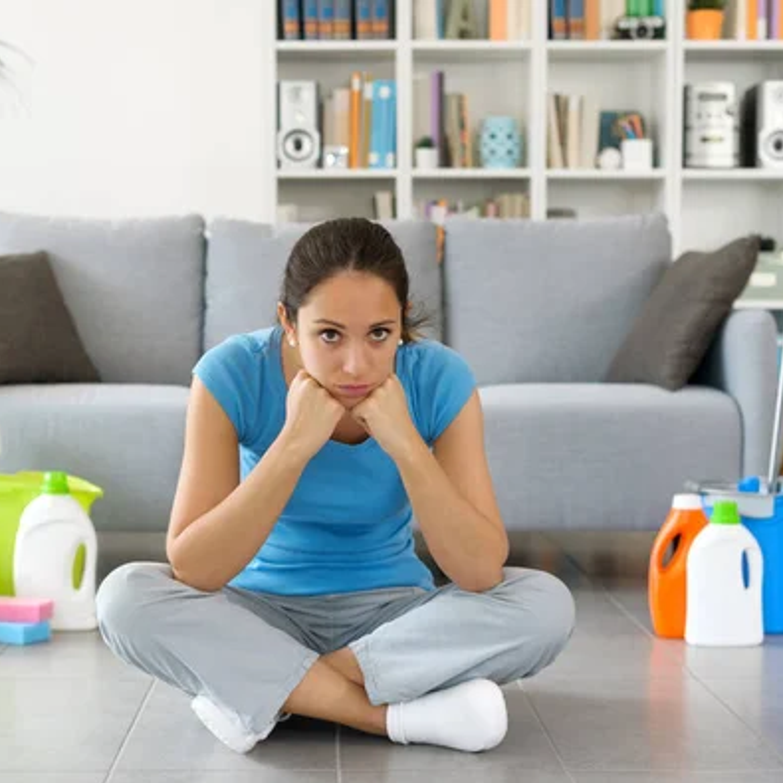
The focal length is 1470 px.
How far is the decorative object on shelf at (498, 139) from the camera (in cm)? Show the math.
Opposite edges: (500, 115), (500, 169)
True size ≈ 18.7 cm
Size in the image = 169 − 115 = 54 px
Depth = focal length × true size ÷ size in the image = 1470 × 18.7 ÷ 54 = 509.1 cm
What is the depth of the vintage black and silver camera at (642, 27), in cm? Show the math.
Opposite edges: (613, 27), (665, 27)
True size ≈ 18.0 cm
Size in the image = 665 − 613 = 52 px
Depth = focal length × true size ÷ size in the image = 1470 × 18.0 ÷ 52 = 508.8 cm
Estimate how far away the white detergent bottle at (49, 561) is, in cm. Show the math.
Opposite edges: (56, 471), (56, 631)
True size ≈ 31.0 cm
Size in the image = 631 − 471 = 160 px
Depth = focal length × true size ÷ size in the image = 1470 × 31.0 ÷ 160 = 284.8 cm
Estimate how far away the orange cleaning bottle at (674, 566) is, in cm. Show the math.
Opposite edges: (689, 493), (658, 637)
True size ≈ 27.9 cm
Size in the image = √((689 − 658)² + (637 − 493)²) = 147 px
Depth = focal length × true size ÷ size in the image = 1470 × 27.9 ÷ 147 = 279.0 cm
